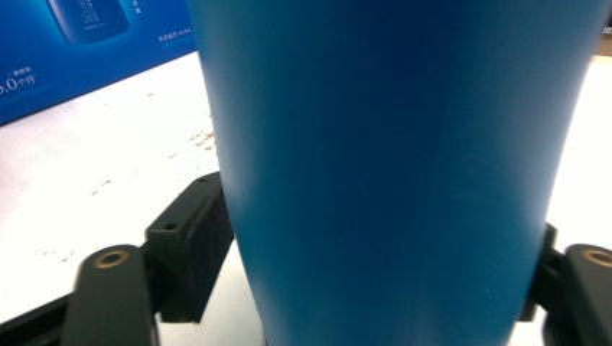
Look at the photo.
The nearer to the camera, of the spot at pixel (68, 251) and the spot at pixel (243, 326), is the spot at pixel (243, 326).
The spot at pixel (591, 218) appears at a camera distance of 145 millimetres.
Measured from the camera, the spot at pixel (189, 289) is 69 millimetres away.
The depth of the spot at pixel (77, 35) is 314 millimetres.
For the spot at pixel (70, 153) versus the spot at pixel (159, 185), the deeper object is the spot at pixel (70, 153).
